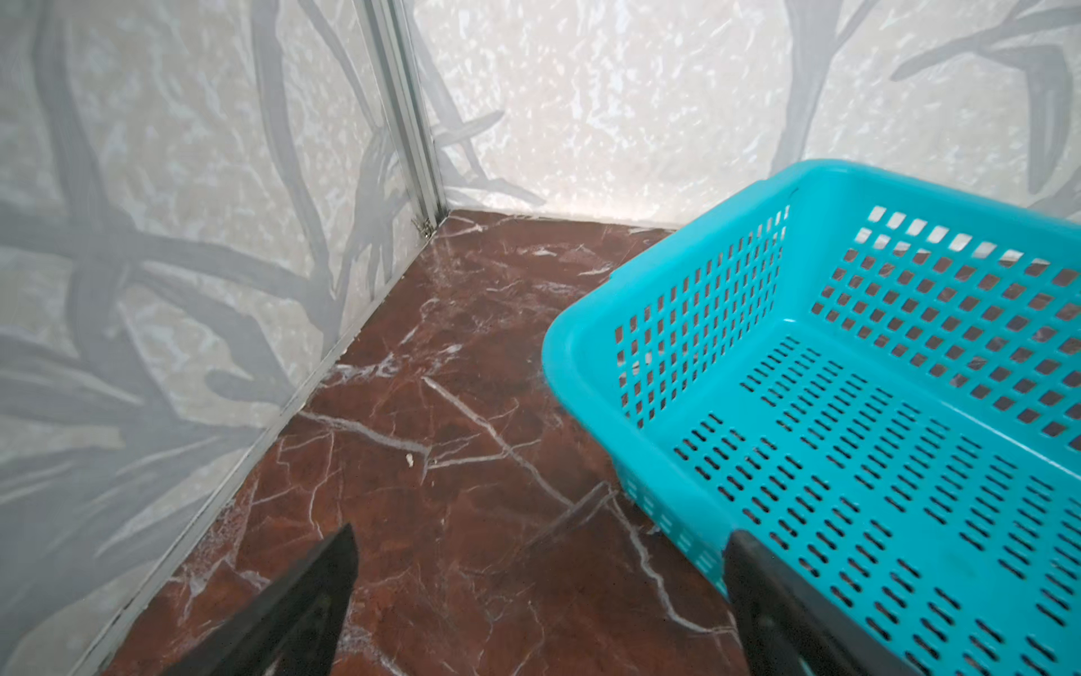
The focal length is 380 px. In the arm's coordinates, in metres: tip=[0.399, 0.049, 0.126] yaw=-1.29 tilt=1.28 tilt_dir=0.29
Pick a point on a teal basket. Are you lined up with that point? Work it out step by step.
Teal basket: pixel (562, 351)
Where the gripper would land if it went straight down: (549, 652)
Error right in the picture: about 0.010 m
Error up in the picture: about 0.076 m
Picture right, in the arm's axes = (cos(yaw), sin(yaw)) = (cos(-1.29), sin(-1.29)) = (0.277, -0.961)
Picture up, in the arm's axes = (-sin(yaw), cos(yaw)) = (0.961, 0.277)
Move = error right * picture right + error up * picture up = 0.010 * (0.277, -0.961) + 0.076 * (0.961, 0.277) = (0.076, 0.011) m
New position = tip + move = (0.399, 0.049) + (0.076, 0.011) = (0.475, 0.060) m
Distance to move = sqrt(0.076^2 + 0.011^2) = 0.077 m
Lined up (within 0.02 m)? 0.077 >= 0.02, so no
